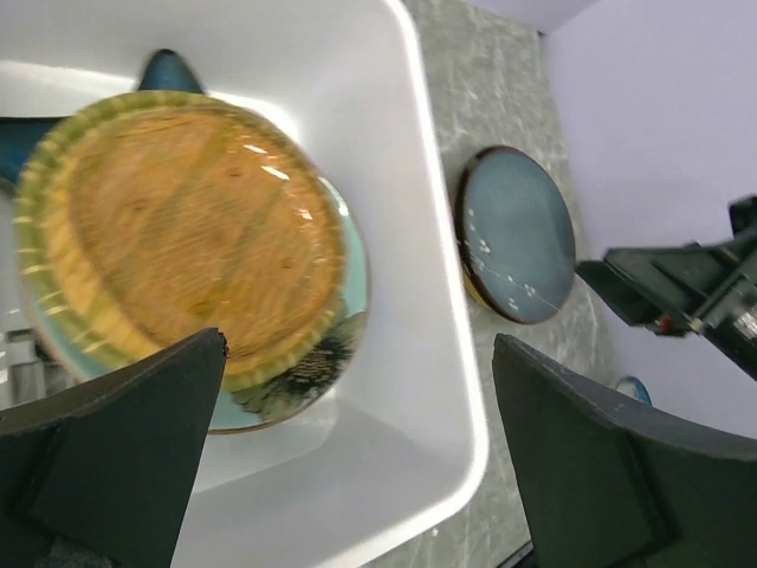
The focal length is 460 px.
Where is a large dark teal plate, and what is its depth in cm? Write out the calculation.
Position in the image: (513, 227)
Opposite edges: (499, 147), (531, 322)
Size in pixels = √((531 − 499)² + (322 − 147)²) = 178 px
Real size ≈ 21.2 cm
Distance from the camera = focal length × real size / size in pixels = 460 × 21.2 / 178 = 54.8 cm
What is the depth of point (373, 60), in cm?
33.0
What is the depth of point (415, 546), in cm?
45.1
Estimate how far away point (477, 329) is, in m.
0.552
